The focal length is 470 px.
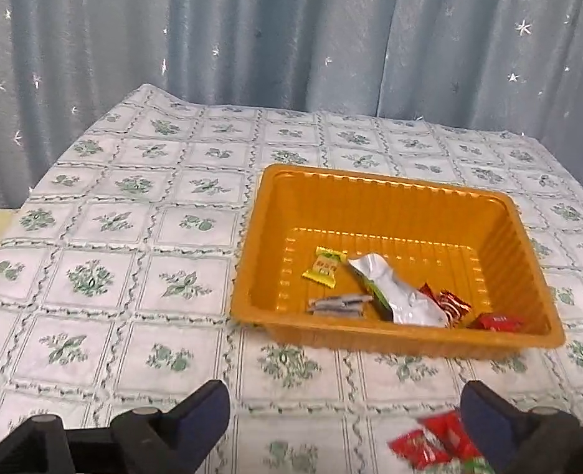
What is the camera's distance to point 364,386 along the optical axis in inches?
14.19

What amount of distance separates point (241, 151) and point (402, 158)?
23.4cm

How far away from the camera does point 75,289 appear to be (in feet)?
1.38

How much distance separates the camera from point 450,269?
1.561 ft

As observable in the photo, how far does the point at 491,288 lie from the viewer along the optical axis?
445 mm

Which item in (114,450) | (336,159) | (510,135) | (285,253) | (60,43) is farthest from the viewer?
(510,135)

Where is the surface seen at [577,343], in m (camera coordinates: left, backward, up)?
(-0.290, -0.402, -0.105)

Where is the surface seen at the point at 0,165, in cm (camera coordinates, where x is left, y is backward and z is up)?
(63.7, -86.5, 16.6)

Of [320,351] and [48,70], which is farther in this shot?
[48,70]

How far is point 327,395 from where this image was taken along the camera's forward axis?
0.35 meters

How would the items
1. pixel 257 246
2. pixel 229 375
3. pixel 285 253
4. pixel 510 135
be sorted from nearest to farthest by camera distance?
1. pixel 229 375
2. pixel 257 246
3. pixel 285 253
4. pixel 510 135

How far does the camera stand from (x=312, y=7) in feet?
2.41

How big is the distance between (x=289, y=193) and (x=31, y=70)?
0.63m

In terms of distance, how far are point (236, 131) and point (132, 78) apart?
263 mm

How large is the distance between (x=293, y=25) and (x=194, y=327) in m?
0.59

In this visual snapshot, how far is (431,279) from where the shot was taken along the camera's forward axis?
46.3cm

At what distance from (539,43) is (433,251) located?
52.9cm

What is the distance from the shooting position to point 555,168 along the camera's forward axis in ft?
2.35

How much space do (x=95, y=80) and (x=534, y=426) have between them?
89.2cm

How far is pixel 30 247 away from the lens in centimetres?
45.9

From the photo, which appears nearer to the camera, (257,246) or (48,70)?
(257,246)

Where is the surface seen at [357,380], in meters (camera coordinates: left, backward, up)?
(-0.053, -0.366, -0.117)

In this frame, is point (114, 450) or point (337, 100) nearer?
point (114, 450)
